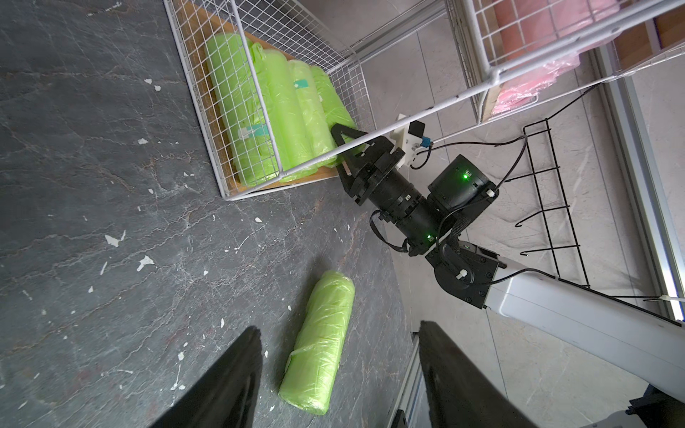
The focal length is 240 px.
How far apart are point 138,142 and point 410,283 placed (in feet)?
2.072

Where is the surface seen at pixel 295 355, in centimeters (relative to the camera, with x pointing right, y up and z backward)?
(-5.0, -15.1, -25.7)

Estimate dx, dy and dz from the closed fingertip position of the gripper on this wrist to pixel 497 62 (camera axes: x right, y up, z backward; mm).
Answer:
(82, 121, -32)

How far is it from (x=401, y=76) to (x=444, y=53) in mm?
106

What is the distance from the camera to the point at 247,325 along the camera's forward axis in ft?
0.771

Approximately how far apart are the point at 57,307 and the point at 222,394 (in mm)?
145

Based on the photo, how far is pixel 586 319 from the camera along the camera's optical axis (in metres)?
0.251

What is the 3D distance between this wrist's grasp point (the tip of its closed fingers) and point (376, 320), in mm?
411

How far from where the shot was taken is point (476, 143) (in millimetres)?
552

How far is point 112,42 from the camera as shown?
189mm

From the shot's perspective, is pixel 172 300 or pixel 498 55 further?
pixel 172 300

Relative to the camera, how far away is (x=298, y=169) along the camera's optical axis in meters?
0.192

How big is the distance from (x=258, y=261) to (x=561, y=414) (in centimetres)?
71.6

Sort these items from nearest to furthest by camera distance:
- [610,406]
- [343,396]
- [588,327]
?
[588,327] < [343,396] < [610,406]

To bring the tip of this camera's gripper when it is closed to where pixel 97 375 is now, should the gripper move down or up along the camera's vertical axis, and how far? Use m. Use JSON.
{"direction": "down", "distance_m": 0.047}

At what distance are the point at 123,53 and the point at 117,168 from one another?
0.094 metres

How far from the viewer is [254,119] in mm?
227

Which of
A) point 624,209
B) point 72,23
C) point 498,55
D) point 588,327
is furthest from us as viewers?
point 624,209

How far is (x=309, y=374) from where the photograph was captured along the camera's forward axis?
241 mm

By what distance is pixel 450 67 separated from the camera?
56.7cm

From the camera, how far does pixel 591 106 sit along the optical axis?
45.3 centimetres

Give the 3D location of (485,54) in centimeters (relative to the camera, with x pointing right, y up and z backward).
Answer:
(7.5, 7.4, -12.6)

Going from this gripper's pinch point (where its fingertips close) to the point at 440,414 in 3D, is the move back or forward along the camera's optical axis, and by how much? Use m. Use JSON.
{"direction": "back", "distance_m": 0.021}

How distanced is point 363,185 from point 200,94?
21.3 centimetres

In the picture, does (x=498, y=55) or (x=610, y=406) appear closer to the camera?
(x=498, y=55)

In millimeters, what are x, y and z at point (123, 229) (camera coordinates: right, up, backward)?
(-156, -16, -171)

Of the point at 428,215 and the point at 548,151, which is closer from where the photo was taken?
the point at 428,215
